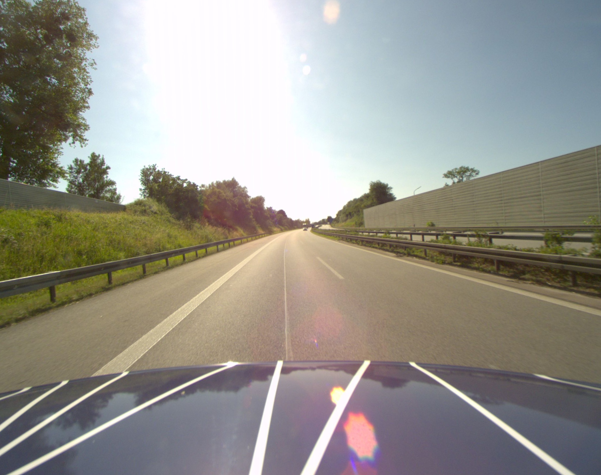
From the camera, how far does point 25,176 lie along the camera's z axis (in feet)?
83.5

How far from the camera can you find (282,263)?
12294mm

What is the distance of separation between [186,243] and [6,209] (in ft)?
37.5

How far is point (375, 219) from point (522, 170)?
46.5 metres

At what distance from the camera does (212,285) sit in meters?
7.66

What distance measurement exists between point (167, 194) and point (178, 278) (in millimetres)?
26519

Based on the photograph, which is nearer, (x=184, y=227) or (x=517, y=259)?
(x=517, y=259)

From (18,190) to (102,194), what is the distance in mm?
38998

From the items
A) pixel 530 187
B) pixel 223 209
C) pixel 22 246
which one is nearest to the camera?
pixel 22 246

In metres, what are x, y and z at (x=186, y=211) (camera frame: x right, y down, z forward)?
(-15.26, -3.38, 32.76)

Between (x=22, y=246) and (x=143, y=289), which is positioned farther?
(x=22, y=246)

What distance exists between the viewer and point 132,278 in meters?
9.38

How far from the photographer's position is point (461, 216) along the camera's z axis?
3500 centimetres

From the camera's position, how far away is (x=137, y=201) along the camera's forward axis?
87.8 feet

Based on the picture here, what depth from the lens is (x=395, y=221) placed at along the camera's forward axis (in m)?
57.1

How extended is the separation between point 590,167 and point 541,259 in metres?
21.4

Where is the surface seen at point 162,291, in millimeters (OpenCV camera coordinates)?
(-3938, 1504, 6972)

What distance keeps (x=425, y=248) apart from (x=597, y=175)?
18625 millimetres

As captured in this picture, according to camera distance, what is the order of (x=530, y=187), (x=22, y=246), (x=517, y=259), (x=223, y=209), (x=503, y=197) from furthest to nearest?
(x=223, y=209), (x=503, y=197), (x=530, y=187), (x=22, y=246), (x=517, y=259)

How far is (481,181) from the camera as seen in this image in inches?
1222

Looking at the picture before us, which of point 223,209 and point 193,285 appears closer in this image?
point 193,285

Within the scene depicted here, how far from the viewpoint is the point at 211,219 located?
131 ft

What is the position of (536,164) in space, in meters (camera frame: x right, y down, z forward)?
(20.64, -6.45, 24.49)
